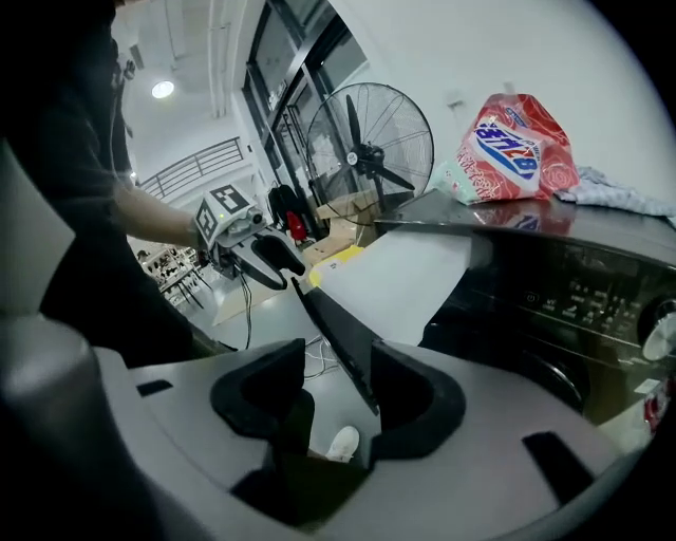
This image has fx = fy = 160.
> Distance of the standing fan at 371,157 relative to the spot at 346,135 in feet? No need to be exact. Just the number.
4
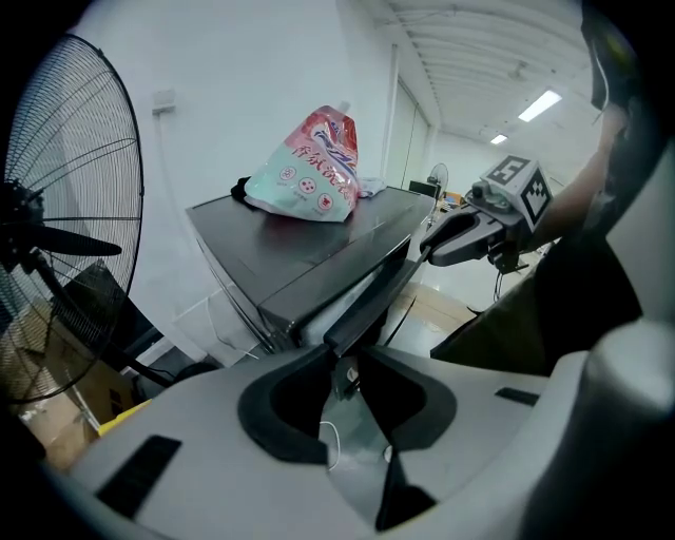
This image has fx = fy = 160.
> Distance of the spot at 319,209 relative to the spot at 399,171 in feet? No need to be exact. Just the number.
10
